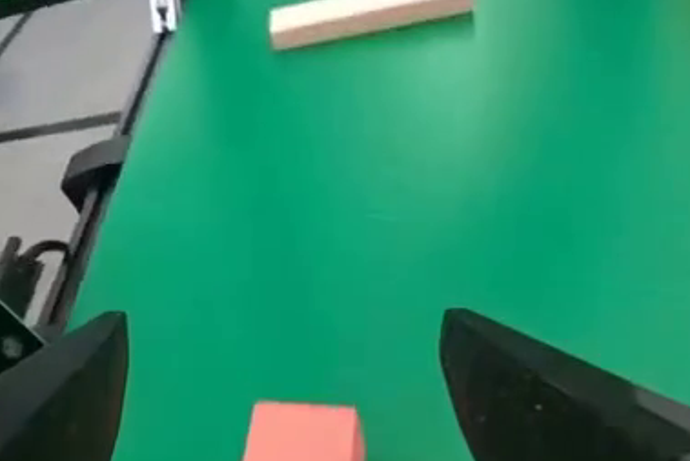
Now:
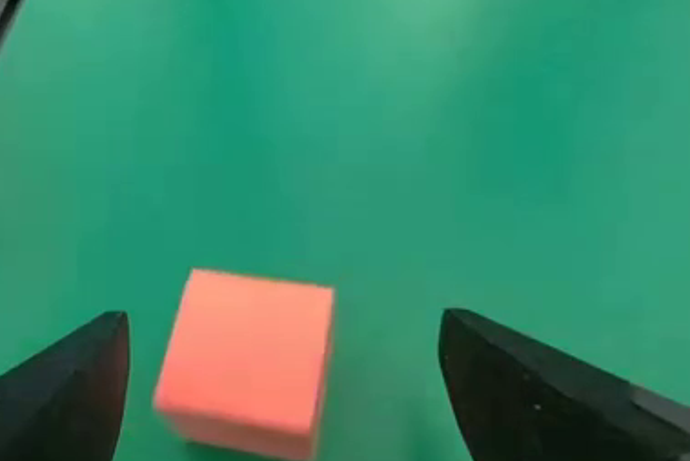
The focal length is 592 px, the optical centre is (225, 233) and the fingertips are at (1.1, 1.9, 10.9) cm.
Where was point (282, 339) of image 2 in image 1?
[323, 446]
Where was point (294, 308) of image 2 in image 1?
[331, 423]
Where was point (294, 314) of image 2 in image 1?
[331, 427]
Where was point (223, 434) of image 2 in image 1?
out of view
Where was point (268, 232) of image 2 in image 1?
[312, 367]
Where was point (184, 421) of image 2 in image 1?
out of view
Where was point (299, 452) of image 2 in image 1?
out of view
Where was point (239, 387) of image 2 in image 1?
out of view
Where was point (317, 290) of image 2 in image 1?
[348, 408]
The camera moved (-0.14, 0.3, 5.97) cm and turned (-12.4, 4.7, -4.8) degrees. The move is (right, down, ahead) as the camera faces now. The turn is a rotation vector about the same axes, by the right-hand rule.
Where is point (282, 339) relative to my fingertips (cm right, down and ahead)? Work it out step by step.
In image 1: (323, 446)
Lens distortion: small
Corrected for the turn = (323, 446) rotated by (12.4, -4.7, 4.8) degrees = (258, 314)
Parallax in y = 314 - 339 = -25 px
Pixels from centre = 314 - 233 = 81 px
Depth = (focal length × move down - pixels from centre × move ahead) / parallax = (592 × 0.3 - 81 × 5.97) / (-25) = (177.6 - 483.57) / (-25) = -305.97 / (-25) = 12.2 cm
Right of the camera = (x - centre x) × depth / focal length = (282 - 225) × 12.2 / 592 = 1.2 cm
Down from the camera = (y - centre y) × depth / focal length = (339 - 233) × 12.2 / 592 = 2.2 cm
From the fingertips = (right, down, depth) - fingertips = (1.2, 2.2, 12.2) - (1.1, 1.9, 10.9) = (0.1, 0.3, 1.3) cm
Is that point where the fingertips would close? maybe
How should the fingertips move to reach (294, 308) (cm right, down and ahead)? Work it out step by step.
In image 1: (331, 423)
Lens distortion: small
Corrected for the turn = (331, 423) rotated by (12.4, -4.7, 4.8) degrees = (268, 293)
Parallax in x = 268 - 294 = -26 px
Pixels from centre = 268 - 225 = 43 px
Depth = (focal length × move right - pixels from centre × move ahead) / parallax = (592 × (-0.14) - 43 × 5.97) / (-26) = (-82.88 - 256.71) / (-26) = -339.59 / (-26) = 13.1 cm
Right of the camera = (x - centre x) × depth / focal length = (294 - 225) × 13.1 / 592 = 1.5 cm
Down from the camera = (y - centre y) × depth / focal length = (308 - 233) × 13.1 / 592 = 1.7 cm
From the fingertips = (right, down, depth) - fingertips = (1.5, 1.7, 13.1) - (1.1, 1.9, 10.9) = (0.4, -0.2, 2.2) cm
Is that point where the fingertips would close? no
